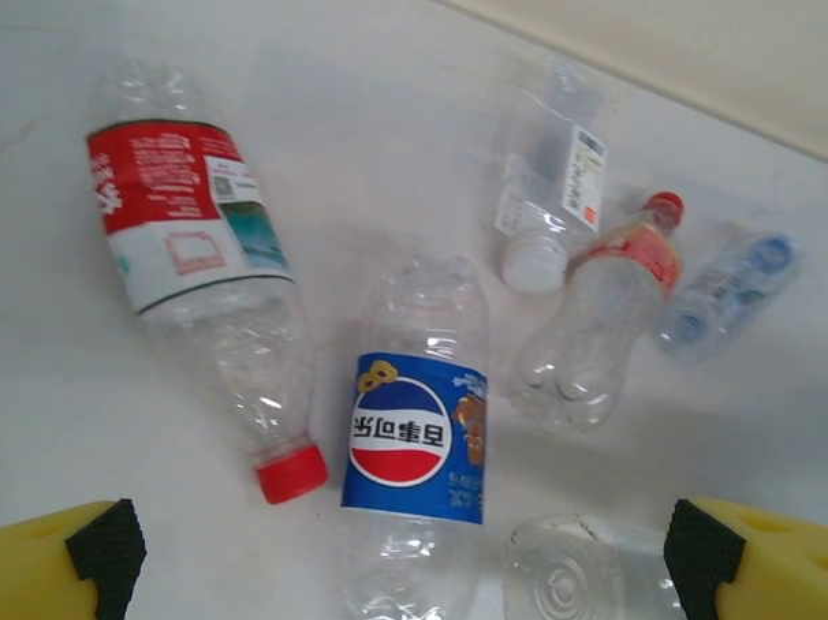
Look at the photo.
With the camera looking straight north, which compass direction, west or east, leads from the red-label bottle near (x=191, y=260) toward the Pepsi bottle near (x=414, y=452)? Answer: east
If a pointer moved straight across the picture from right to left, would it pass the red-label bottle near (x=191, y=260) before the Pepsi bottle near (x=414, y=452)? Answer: no
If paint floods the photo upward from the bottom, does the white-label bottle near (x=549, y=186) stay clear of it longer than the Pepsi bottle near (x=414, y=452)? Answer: yes
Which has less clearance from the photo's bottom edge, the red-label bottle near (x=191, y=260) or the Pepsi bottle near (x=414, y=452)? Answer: the Pepsi bottle
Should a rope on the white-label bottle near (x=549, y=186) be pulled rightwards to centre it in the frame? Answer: no
